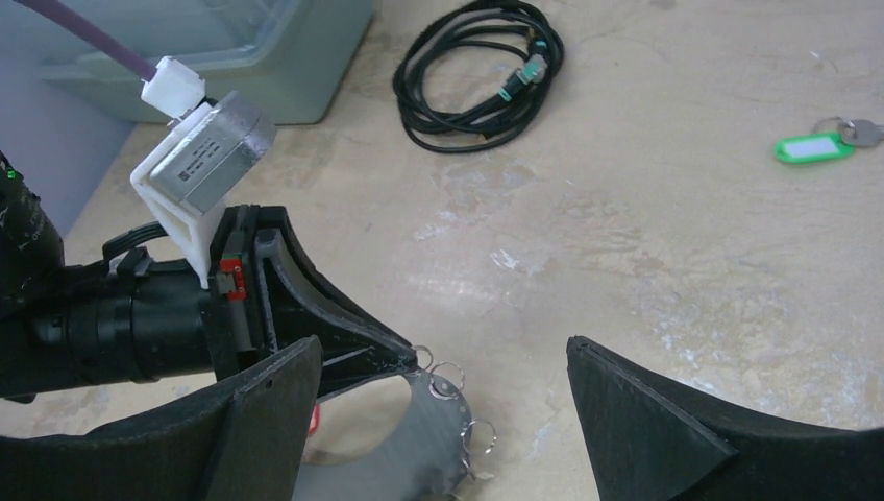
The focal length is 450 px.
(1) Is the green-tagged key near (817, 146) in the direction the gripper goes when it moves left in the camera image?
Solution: no
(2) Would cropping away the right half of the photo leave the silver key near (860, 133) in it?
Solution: no
